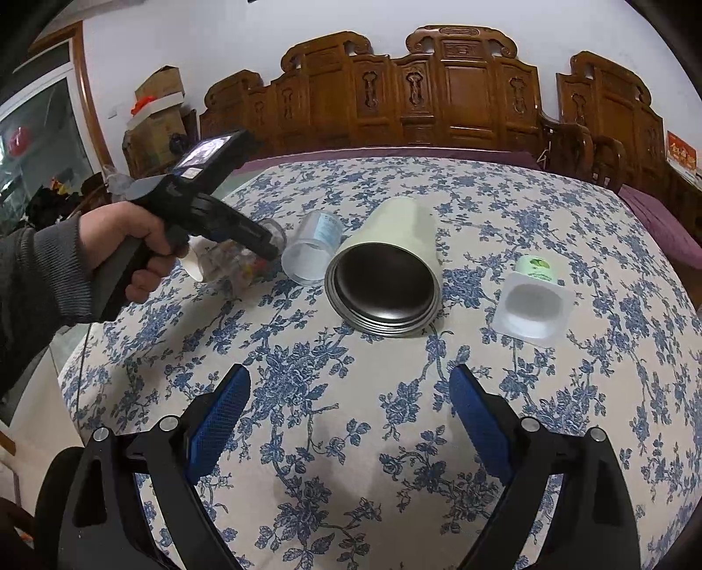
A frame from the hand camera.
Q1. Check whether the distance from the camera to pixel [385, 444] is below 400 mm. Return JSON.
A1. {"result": true}

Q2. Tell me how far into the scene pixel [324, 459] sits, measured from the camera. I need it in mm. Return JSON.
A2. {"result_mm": 162}

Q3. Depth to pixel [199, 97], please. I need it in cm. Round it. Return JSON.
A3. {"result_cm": 137}

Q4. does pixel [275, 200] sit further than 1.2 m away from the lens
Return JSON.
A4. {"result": false}

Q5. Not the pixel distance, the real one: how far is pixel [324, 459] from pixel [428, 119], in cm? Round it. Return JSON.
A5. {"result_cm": 131}

